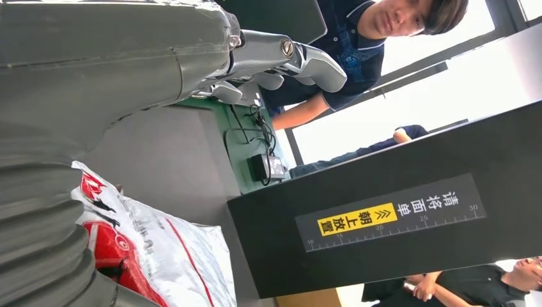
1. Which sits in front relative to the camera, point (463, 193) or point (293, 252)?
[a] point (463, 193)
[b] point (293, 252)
a
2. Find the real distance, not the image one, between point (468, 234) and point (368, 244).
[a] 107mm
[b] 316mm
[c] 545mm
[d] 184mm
a
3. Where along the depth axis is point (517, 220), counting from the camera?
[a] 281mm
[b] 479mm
a
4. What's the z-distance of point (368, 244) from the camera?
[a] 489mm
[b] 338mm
b
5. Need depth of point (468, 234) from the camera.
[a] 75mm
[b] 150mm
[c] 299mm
c
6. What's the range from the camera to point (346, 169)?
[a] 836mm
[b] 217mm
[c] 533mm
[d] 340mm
d
